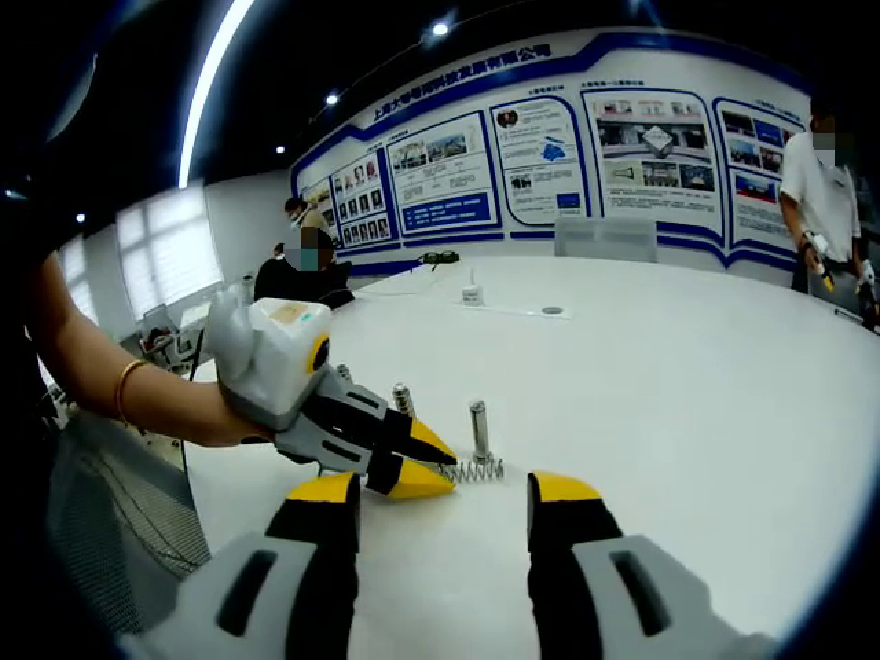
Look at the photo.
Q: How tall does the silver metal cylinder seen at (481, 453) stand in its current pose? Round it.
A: about 0.06 m
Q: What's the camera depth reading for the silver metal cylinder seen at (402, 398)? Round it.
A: about 0.25 m
